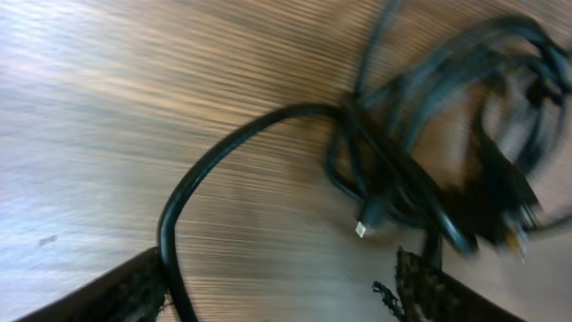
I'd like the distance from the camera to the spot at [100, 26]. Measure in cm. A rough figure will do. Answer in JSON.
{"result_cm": 12}
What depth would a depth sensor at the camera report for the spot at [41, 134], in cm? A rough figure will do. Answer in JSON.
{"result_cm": 12}
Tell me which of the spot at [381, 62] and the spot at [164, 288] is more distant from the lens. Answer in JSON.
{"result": "spot at [381, 62]"}
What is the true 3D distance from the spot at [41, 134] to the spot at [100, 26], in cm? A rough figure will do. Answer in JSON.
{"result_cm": 5}
